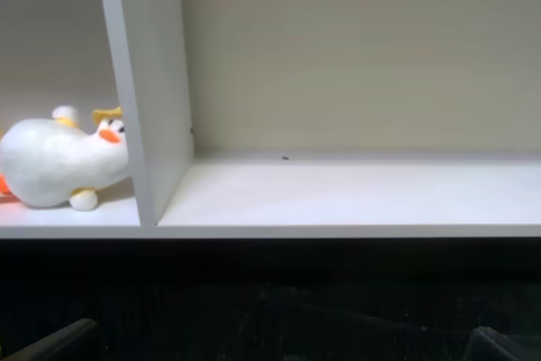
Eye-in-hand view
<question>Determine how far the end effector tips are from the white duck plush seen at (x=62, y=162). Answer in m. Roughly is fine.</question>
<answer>0.29 m</answer>
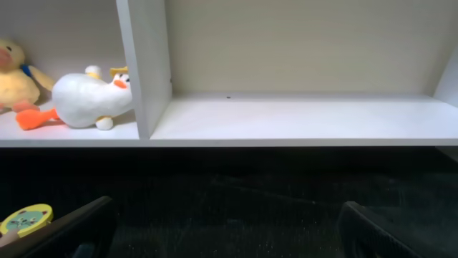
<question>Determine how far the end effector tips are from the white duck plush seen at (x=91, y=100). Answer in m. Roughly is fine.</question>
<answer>0.29 m</answer>
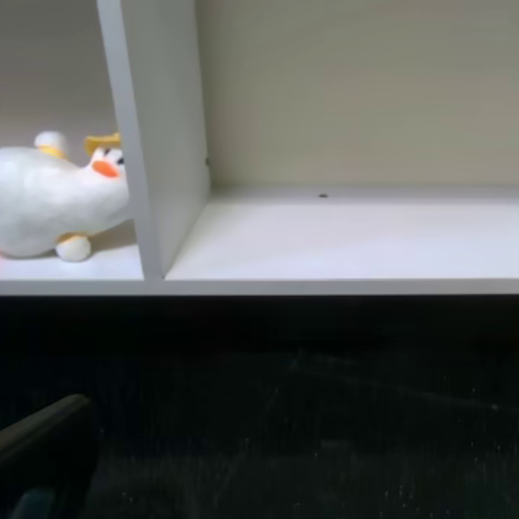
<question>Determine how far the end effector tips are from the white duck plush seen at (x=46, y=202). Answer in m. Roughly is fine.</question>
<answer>0.29 m</answer>
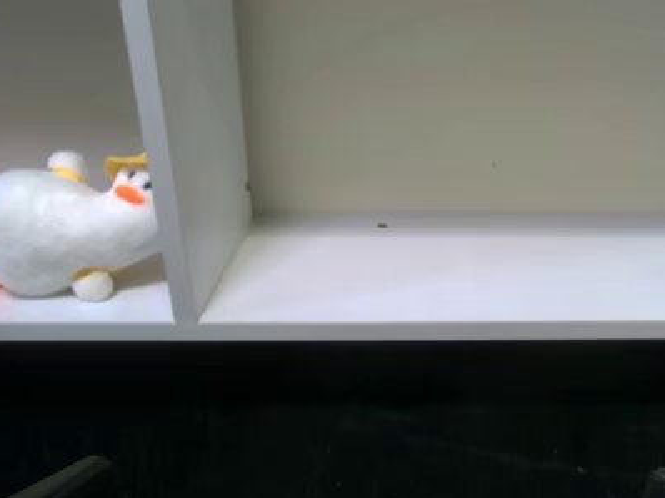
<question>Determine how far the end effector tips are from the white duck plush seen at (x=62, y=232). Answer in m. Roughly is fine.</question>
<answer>0.29 m</answer>
